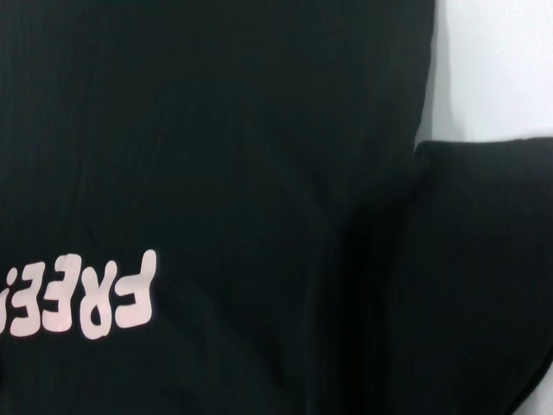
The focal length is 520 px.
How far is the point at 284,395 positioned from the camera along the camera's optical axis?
253 millimetres

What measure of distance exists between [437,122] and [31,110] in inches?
14.16

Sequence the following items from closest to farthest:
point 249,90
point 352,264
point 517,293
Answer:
point 517,293
point 352,264
point 249,90

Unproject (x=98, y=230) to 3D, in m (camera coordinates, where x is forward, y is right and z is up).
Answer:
(0.365, -0.127, -0.015)

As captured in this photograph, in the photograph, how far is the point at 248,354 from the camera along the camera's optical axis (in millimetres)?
270

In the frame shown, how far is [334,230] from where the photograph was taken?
0.844ft

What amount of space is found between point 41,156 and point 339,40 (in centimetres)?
27.1

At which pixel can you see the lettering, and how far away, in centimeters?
(86,297), 35.0 centimeters

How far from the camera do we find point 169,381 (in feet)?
0.97

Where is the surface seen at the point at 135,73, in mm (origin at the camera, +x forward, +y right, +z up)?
(387, -108, 99)

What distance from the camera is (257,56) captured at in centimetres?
32.2

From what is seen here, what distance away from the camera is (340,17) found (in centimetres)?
29.4

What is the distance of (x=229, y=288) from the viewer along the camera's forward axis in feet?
0.94

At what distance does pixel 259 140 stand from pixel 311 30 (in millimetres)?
70

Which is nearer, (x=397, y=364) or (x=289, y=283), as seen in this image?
(x=397, y=364)

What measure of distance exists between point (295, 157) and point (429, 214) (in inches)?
3.24

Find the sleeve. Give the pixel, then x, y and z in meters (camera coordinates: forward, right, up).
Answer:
(485, 258), at (0.218, 0.084, -0.021)

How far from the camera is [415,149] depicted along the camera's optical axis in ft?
0.81

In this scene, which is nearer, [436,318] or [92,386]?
[436,318]
